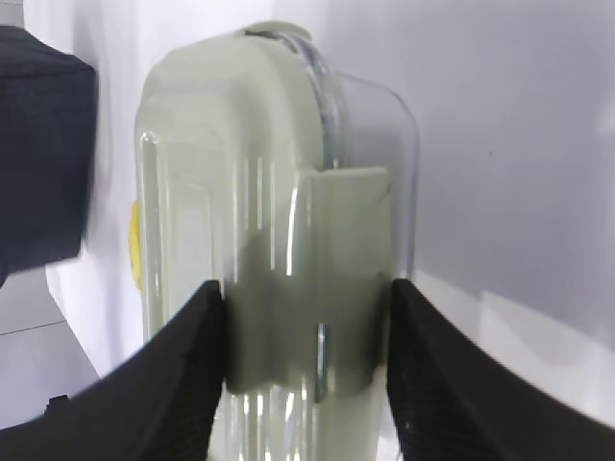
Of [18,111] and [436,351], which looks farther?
[18,111]

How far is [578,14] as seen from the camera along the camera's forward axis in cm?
10.0

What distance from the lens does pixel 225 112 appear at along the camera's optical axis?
96 millimetres

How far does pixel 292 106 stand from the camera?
0.301ft

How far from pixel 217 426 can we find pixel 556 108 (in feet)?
0.35

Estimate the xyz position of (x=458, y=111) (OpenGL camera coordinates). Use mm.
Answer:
(40, 27, -127)

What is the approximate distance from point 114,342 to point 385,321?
402 millimetres

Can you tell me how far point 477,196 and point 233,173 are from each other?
0.07 metres

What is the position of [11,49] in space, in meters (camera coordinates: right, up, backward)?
(-0.229, 0.126, -0.364)

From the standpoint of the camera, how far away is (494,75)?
0.12 meters

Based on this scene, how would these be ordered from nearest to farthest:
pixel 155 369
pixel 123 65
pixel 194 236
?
1. pixel 155 369
2. pixel 194 236
3. pixel 123 65

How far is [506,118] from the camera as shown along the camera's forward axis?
116mm

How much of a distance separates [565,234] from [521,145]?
23 mm

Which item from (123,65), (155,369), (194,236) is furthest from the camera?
(123,65)

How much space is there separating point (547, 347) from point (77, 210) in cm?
40.2

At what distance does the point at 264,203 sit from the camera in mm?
95

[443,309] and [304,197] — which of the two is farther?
[443,309]

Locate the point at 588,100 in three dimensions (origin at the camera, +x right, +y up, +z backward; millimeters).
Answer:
(59, 24, -101)

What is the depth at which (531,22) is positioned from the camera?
10.8 cm

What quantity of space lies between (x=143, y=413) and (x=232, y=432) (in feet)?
0.16

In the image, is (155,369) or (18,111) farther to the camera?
(18,111)

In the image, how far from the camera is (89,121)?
15.49 inches

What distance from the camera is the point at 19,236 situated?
14.98 inches
